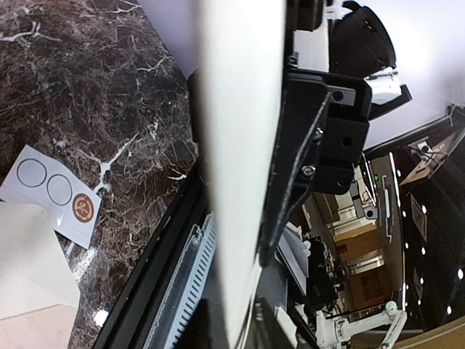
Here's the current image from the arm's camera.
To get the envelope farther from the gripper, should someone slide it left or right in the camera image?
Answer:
Left.
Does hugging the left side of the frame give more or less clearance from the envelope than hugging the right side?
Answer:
Less.
